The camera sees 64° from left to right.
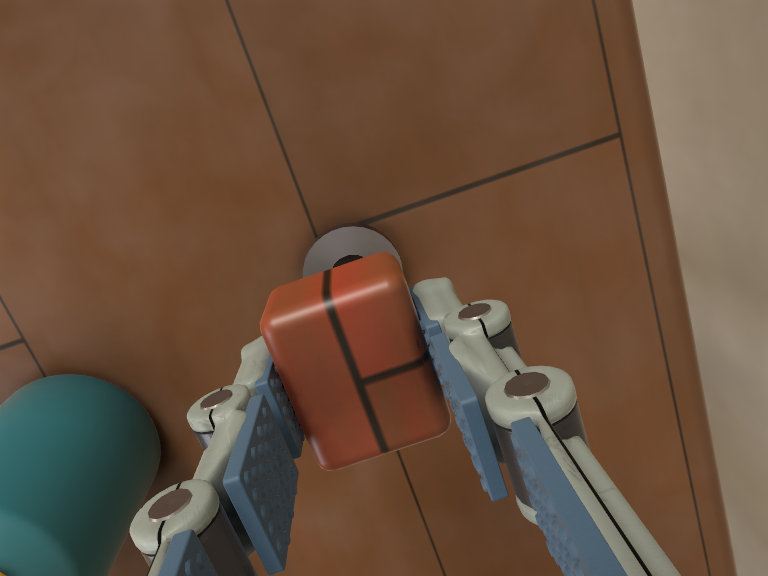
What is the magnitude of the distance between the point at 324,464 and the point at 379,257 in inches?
2.31

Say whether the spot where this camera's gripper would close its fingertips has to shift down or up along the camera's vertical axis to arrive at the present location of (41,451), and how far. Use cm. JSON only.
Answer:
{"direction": "down", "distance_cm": 3.6}

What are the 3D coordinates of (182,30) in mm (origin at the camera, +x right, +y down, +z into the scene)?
(-80, -102, 243)

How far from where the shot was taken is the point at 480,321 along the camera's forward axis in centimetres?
14.2

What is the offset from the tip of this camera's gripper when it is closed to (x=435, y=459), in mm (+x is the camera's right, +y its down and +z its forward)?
(33, 63, 142)

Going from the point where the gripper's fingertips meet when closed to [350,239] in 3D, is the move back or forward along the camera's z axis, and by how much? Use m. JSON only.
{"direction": "forward", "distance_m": 0.095}

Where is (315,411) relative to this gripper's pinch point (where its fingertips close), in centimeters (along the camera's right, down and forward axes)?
(-1.2, 0.9, -0.7)

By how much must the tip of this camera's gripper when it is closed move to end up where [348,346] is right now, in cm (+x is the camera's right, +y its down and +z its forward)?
(-0.3, -0.9, -1.1)

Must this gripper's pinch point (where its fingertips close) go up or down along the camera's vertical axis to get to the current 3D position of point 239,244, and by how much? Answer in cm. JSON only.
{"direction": "up", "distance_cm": 4.3}

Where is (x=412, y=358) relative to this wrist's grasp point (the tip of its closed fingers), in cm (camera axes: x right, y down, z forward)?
(1.4, -0.5, -0.9)

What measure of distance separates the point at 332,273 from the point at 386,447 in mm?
50

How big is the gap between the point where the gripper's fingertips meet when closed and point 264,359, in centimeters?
2.6

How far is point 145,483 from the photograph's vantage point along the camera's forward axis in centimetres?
26.9

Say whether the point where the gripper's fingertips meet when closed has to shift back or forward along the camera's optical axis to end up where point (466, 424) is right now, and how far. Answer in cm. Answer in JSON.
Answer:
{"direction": "back", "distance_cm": 5.2}

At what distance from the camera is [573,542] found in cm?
7.7

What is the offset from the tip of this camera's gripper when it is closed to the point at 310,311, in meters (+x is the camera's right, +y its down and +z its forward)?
(-0.012, -0.018, -0.014)

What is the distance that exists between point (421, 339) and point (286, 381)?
0.037 meters

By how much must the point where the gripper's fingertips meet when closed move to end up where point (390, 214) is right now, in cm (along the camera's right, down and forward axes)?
(0.9, -5.6, 10.2)

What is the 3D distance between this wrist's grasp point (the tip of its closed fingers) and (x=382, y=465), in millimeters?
155

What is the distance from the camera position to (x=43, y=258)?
26.6 centimetres
